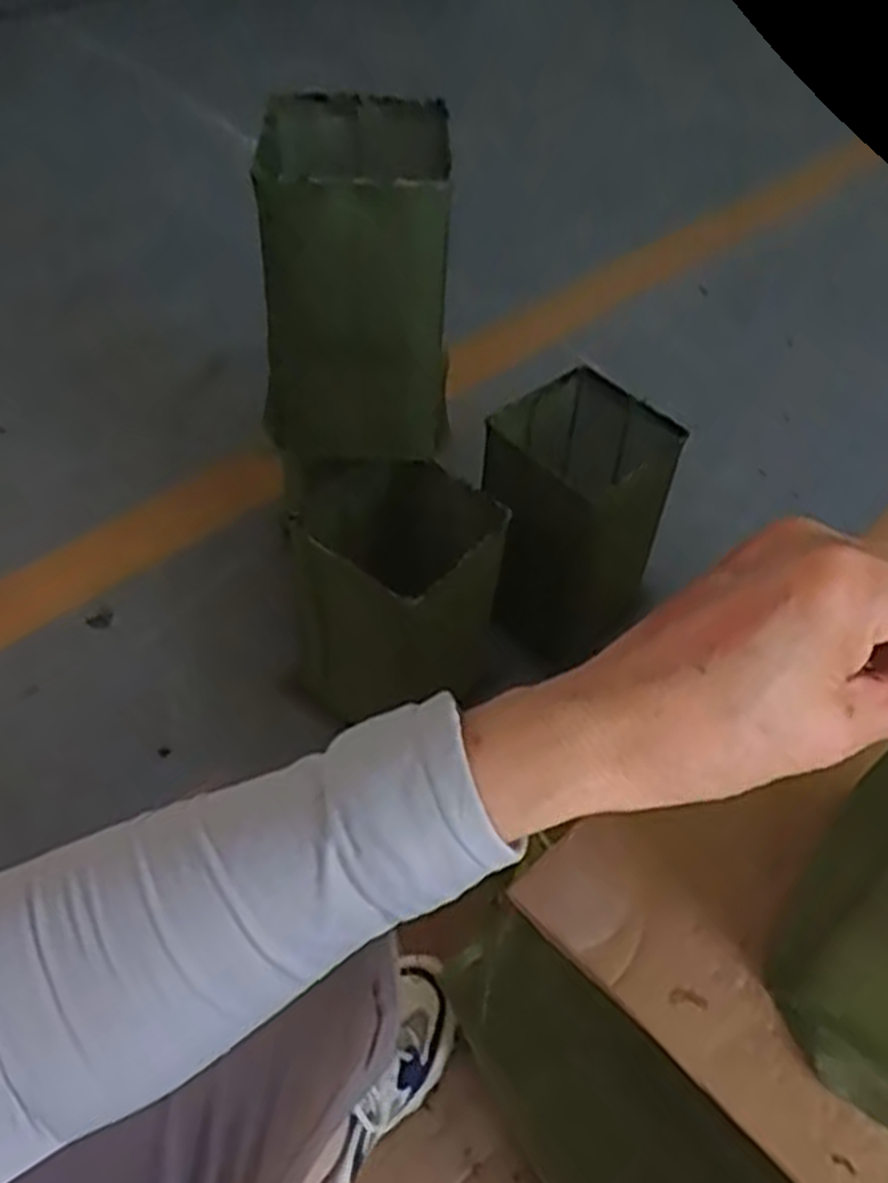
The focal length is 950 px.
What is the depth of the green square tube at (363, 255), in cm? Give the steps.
Edges: (350, 93), (350, 459)
True size ≈ 30.9 cm
Size in pixels = 459 - 93 = 366 px
Depth = focal length * true size / size in pixels = 950 * 30.9 / 366 = 80.2 cm
